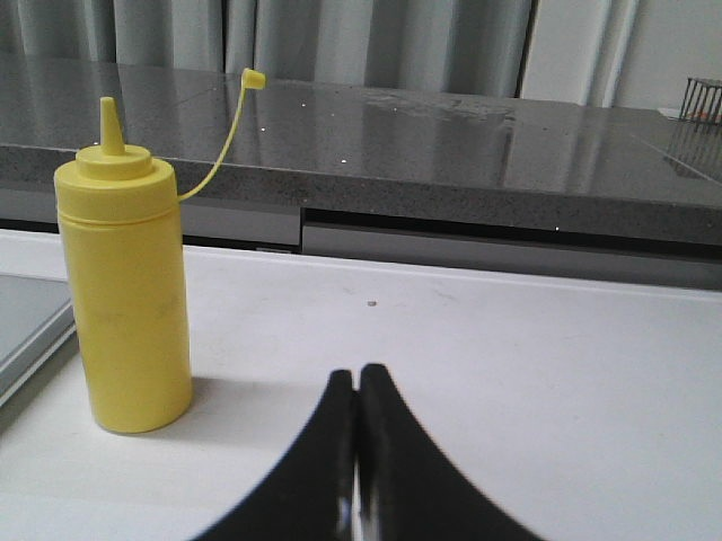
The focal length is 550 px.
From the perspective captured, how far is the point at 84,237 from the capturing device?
0.29 metres

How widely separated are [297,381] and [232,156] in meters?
0.28

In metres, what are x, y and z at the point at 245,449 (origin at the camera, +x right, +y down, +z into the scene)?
(-0.070, 0.119, 0.347)

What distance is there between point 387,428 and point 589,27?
3.744 feet

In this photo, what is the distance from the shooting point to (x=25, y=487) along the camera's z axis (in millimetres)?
310

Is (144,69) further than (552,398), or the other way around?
(144,69)

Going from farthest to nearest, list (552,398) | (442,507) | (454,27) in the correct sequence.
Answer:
(454,27) → (552,398) → (442,507)

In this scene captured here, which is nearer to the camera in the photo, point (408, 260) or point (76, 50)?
point (408, 260)

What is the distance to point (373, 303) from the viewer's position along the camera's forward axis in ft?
1.71

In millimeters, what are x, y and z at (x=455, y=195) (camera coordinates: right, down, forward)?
(97, -62, 554)

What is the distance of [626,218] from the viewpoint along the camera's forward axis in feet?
1.81

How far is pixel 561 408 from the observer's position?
405 mm

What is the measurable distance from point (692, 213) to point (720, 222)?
0.03 m

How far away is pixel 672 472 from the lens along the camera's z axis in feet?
1.17

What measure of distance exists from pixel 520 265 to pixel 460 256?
66 millimetres

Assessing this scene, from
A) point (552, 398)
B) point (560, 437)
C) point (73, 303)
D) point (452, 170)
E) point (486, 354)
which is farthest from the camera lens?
point (452, 170)

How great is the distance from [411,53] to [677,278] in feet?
2.40

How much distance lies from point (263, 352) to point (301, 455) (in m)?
0.37

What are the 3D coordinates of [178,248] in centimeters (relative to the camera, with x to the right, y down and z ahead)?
(-10.4, -0.5, 32.5)

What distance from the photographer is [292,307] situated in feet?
1.66

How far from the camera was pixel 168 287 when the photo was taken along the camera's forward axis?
1.052 feet

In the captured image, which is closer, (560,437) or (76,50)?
(560,437)

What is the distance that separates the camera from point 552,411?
40.0cm
